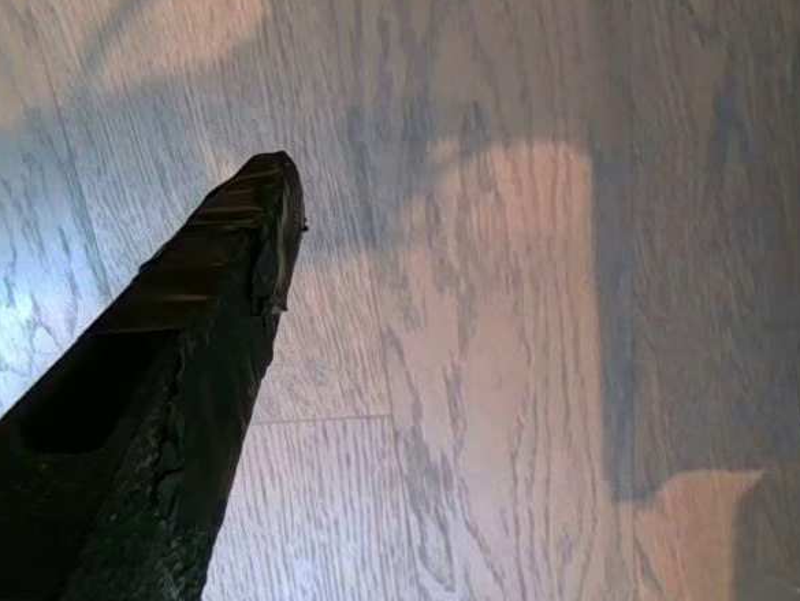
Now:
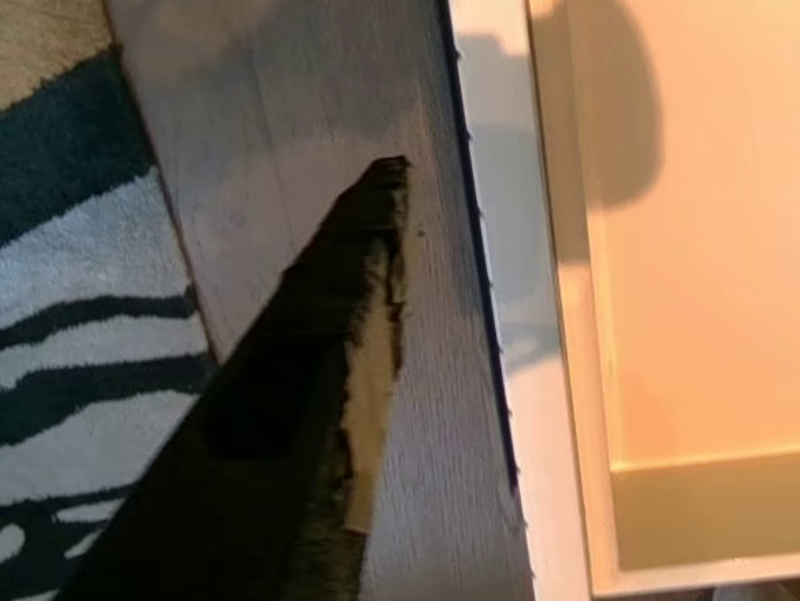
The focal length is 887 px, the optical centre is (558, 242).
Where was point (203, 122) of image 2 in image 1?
[1, 256]
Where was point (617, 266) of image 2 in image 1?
out of view
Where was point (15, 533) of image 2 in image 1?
out of view
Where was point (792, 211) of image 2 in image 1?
out of view
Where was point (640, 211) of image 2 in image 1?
out of view
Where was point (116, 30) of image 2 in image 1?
out of view
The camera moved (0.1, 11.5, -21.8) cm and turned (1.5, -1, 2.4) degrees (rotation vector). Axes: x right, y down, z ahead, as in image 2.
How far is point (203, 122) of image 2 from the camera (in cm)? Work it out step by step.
In image 1: (1, 256)
Lens distortion: small
Without the rotation = (1, 256) rotated by (-1.5, 1, -2.4) degrees = (23, 302)
Parallax in x = 23 - 203 = -180 px
Pixels from centre = 23 - 558 = -535 px
Depth = (focal length · move right - pixels from centre · move ahead) / parallax = (887 · 0.1 - (-535) · (-21.8)) / (-180) = (88.7 - 11663) / (-180) = -11574.3 / (-180) = 64.3 cm
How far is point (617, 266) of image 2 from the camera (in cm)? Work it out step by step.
In image 1: out of view, so can't triangulate
Estimated depth ≈ 37.6 cm
